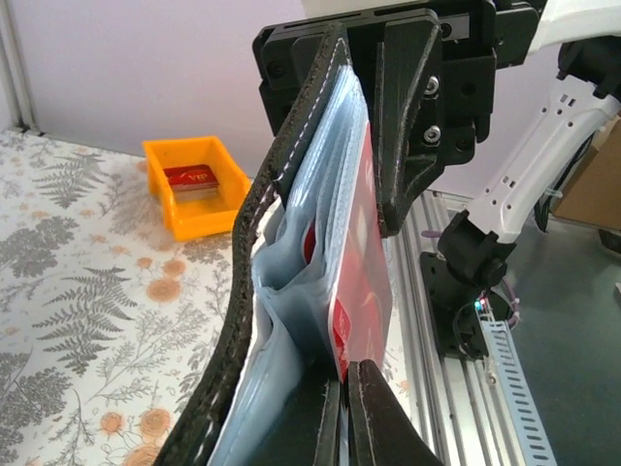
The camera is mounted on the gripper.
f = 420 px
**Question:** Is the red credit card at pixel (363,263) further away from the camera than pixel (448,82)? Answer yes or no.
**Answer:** no

